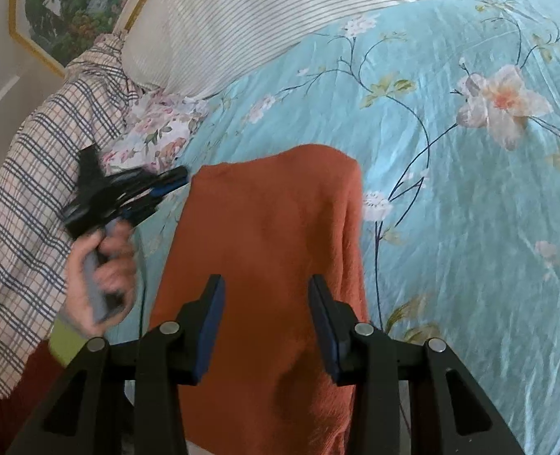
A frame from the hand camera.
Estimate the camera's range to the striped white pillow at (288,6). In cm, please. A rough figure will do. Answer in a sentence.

The z-distance from the camera to the striped white pillow at (288,6) is 34 centimeters.

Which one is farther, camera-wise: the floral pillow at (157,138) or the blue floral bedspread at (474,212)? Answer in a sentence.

Comparing how far the floral pillow at (157,138) and the blue floral bedspread at (474,212) are from the camera, the farther is the floral pillow.

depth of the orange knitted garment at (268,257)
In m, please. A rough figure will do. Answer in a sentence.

The distance between the lens and the orange knitted garment at (268,257) is 0.19 meters.

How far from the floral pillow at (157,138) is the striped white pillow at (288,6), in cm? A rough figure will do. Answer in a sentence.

Measured in 3D, the distance from the striped white pillow at (288,6) to the floral pillow at (157,138) is 46 centimeters.

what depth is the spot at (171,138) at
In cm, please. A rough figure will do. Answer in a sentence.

From the lens, the spot at (171,138) is about 58 centimeters away.

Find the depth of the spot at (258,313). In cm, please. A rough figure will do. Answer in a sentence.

Measured from the camera, the spot at (258,313) is 17 centimeters away.

